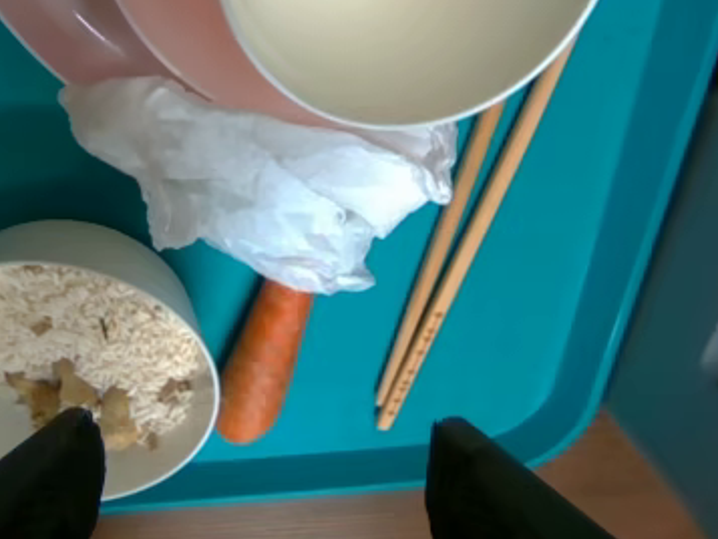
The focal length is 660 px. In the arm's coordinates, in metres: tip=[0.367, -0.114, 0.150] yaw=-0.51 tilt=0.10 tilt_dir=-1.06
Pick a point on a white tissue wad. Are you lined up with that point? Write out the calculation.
White tissue wad: at (268, 188)
Where the gripper would land: (236, 172)
Error right in the image: about 0.009 m
Error up in the image: about -0.006 m
Image right, in the arm's axes = (cos(yaw), sin(yaw)) = (cos(-0.51), sin(-0.51)) = (0.873, -0.488)
Image up, in the arm's axes = (-sin(yaw), cos(yaw)) = (0.488, 0.873)
Move = error right * image right + error up * image up = 0.009 * (0.873, -0.488) + (-0.006) * (0.488, 0.873) = (0.005, -0.010) m
New position = tip + move = (0.367, -0.114) + (0.005, -0.010) = (0.372, -0.124) m
Distance to move = sqrt(0.005^2 + (-0.010)^2) = 0.011 m
Lined up (within 0.02 m)? 0.011 < 0.02, so yes
